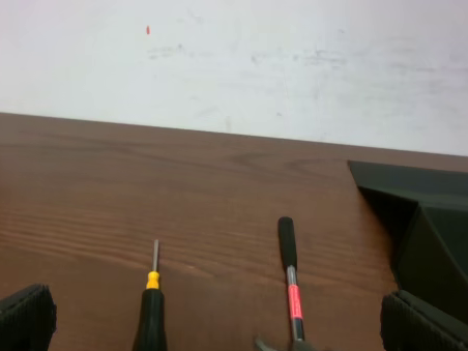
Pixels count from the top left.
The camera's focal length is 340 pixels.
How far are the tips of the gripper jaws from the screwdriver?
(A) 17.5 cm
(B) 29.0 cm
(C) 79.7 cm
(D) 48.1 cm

(A)

